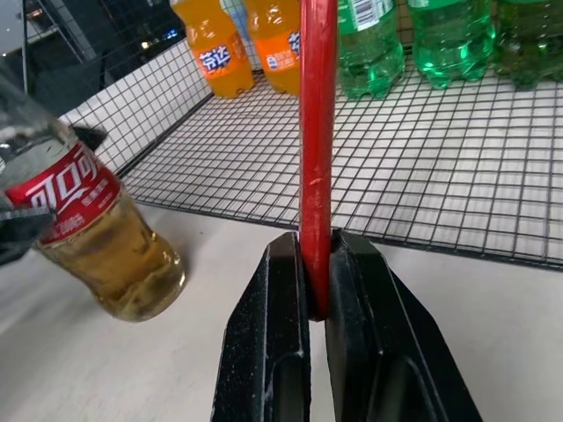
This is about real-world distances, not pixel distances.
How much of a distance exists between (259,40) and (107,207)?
0.25m

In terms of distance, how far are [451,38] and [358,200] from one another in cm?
15.4

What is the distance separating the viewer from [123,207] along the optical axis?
0.19m

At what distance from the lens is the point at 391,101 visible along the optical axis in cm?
31.0

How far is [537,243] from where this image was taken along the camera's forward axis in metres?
0.16

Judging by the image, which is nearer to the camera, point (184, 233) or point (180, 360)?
point (180, 360)

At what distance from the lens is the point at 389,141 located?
266mm

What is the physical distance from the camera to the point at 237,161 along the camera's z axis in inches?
12.51

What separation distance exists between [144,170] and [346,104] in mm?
225

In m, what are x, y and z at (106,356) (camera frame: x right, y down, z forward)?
(-0.103, 0.088, 0.206)

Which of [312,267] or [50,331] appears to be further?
[50,331]

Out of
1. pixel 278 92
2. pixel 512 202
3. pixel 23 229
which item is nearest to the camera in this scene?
pixel 23 229

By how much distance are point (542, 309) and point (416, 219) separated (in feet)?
0.24

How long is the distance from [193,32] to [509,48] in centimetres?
31.9

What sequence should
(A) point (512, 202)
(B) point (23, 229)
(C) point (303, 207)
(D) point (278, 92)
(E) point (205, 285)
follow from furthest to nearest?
(D) point (278, 92), (E) point (205, 285), (A) point (512, 202), (B) point (23, 229), (C) point (303, 207)

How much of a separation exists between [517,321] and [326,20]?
142mm

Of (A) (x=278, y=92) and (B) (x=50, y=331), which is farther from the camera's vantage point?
(A) (x=278, y=92)

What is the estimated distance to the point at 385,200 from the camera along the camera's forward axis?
0.22 m

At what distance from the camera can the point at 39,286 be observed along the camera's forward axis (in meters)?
0.28

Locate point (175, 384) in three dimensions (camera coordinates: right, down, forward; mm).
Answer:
(-52, 89, 176)

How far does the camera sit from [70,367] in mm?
209

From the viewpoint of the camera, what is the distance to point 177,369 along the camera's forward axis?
18.3 centimetres

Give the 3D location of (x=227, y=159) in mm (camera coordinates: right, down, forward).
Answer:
(-47, -48, 327)
